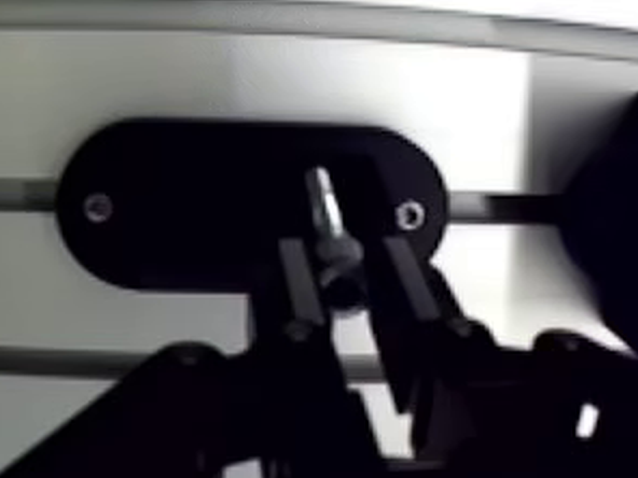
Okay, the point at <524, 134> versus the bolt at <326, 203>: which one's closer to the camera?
Pretty sure it's the bolt at <326, 203>.

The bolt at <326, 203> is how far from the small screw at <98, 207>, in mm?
roughly 58 millimetres

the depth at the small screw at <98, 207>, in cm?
It's 20.5 centimetres away.

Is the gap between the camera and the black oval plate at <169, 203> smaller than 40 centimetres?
yep

